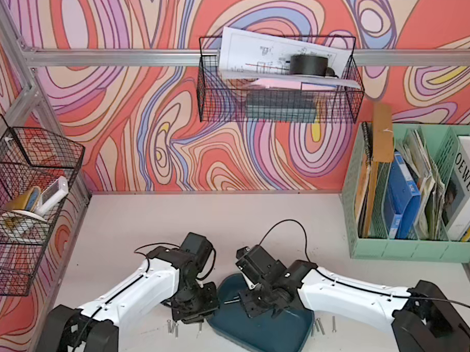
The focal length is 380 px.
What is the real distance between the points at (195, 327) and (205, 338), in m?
0.037
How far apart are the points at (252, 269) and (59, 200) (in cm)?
40.9
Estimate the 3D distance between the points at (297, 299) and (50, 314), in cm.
37.6
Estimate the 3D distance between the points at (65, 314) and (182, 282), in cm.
21.6
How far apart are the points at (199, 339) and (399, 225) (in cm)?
59.2
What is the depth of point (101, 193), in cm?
125.7
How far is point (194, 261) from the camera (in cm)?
71.9
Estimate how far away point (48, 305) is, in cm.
103.0
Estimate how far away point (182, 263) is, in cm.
64.4
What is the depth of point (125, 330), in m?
0.515
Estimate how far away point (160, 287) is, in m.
0.595
